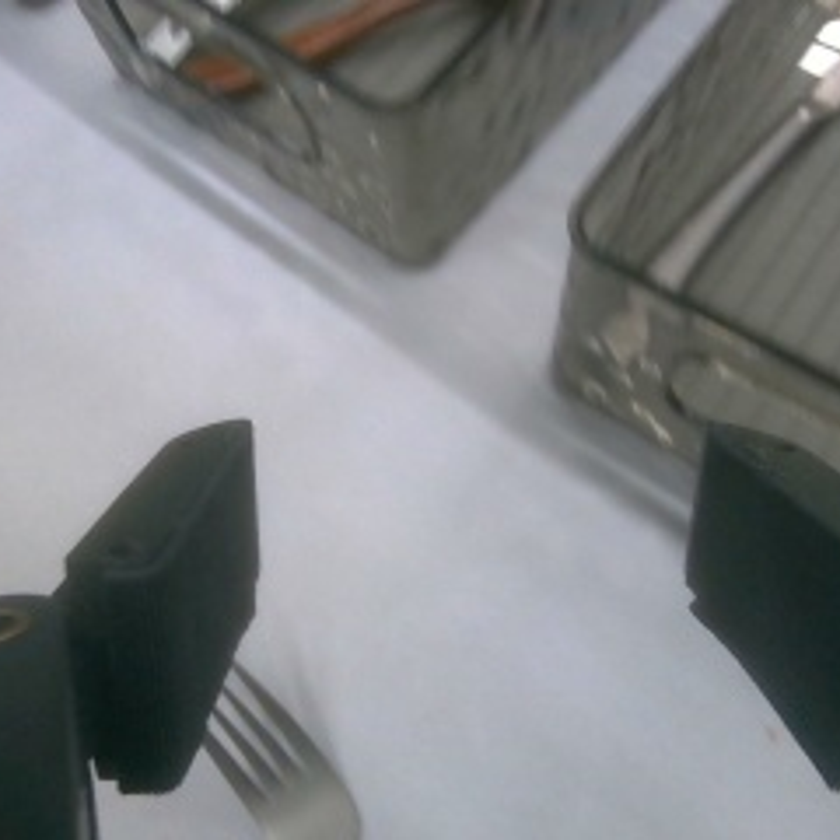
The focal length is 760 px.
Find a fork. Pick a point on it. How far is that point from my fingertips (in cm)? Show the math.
Where the fingertips would meet: pixel (465, 464), depth ~ 11.2 cm
Fork: pixel (278, 775), depth ~ 20.2 cm
Forward = object depth - fingertip depth = 20.2 - 11.2 = 9.0 cm
Right of the fingertips ~ -4.3 cm
Down from the fingertips ~ 8.8 cm
Total distance = sqrt(forward**2 + right**2 + down**2) = sqrt(9.0**2 + (-4.3)**2 + 8.8**2) = 13.3 cm
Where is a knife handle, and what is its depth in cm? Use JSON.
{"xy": [719, 211], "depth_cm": 24.1}
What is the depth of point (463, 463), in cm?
22.5
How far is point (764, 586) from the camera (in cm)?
8.3
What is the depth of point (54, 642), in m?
0.06
